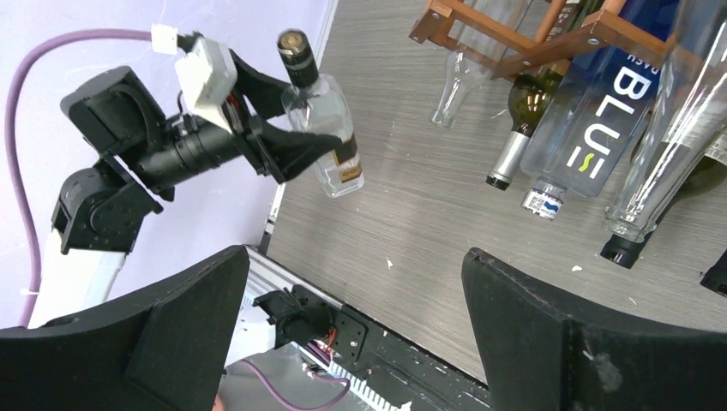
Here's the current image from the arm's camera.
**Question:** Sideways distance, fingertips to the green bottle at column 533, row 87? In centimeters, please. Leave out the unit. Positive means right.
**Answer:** 20.3

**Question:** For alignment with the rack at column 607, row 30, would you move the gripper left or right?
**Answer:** right

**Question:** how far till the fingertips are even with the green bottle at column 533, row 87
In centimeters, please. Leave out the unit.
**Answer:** 29.4

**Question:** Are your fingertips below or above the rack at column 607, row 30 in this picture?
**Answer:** below

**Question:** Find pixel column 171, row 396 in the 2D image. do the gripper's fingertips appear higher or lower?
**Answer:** higher

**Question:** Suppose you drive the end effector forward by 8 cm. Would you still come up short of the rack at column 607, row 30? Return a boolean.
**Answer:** true

